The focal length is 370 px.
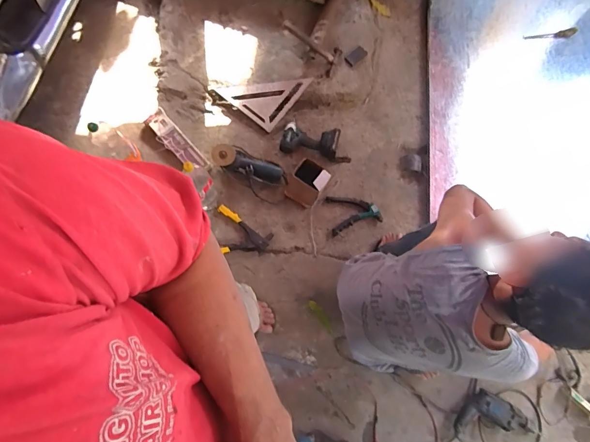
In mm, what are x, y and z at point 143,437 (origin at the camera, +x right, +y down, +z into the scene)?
(-94, 134, 225)

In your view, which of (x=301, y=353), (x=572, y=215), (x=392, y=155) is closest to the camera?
(x=301, y=353)

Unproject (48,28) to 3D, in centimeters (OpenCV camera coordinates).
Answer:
(-82.1, -64.1, 120.7)

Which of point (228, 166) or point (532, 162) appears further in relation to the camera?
point (532, 162)

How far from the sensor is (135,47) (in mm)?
1726

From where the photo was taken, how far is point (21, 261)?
147 millimetres

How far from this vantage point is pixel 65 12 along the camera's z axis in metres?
1.287

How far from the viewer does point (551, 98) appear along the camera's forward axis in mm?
2049

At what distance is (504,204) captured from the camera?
1.647 m

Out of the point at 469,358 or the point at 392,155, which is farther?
the point at 392,155

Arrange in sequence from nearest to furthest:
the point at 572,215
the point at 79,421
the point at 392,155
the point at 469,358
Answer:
the point at 79,421 → the point at 469,358 → the point at 392,155 → the point at 572,215

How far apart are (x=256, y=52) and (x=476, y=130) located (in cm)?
109.3

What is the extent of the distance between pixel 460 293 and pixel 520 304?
0.121m

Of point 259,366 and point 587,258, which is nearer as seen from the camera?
point 259,366

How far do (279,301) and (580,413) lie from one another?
1.311 metres

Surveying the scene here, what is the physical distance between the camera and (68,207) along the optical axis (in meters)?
0.176

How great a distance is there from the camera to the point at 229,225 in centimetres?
147.2

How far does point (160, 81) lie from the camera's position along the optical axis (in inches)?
63.09

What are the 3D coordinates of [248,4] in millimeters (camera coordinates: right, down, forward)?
(-222, -1028, 1749)

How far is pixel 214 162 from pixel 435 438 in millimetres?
1376

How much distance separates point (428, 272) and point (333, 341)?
668 millimetres

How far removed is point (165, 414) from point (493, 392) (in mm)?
1627

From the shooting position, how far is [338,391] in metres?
1.407
